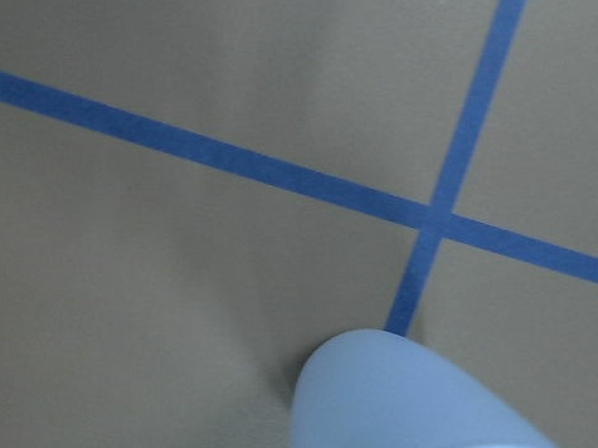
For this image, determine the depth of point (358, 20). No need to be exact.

Maybe 239 mm.

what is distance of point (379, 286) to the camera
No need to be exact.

About 257 mm from the camera.

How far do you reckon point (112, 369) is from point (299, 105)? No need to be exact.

Around 134 mm.

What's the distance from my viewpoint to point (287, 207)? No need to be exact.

244 mm.

